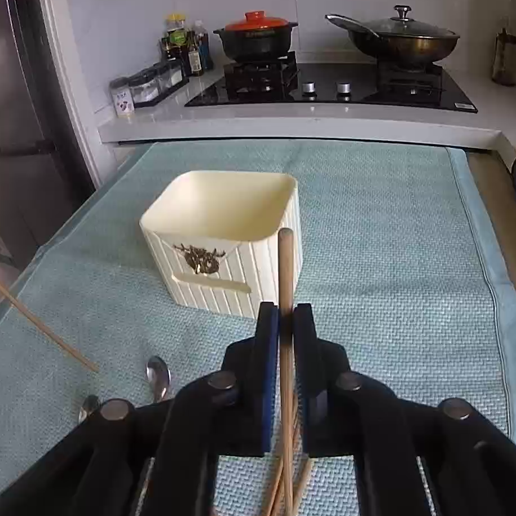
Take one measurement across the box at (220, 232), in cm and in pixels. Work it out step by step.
Actual size ≈ 17.7 cm
Edges: (219, 312), (222, 171)
Apparent size = sqrt((222 - 219)^2 + (312 - 171)^2) = 141 px
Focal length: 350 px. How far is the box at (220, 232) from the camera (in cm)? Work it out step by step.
Distance = focal length * actual size / apparent size = 350 * 17.7 / 141 = 43.9 cm
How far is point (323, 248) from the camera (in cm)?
49.1
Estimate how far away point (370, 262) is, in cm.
46.0
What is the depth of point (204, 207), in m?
0.448
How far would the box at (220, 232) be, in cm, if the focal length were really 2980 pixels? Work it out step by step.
Distance = focal length * actual size / apparent size = 2980 * 17.7 / 141 = 374.1 cm
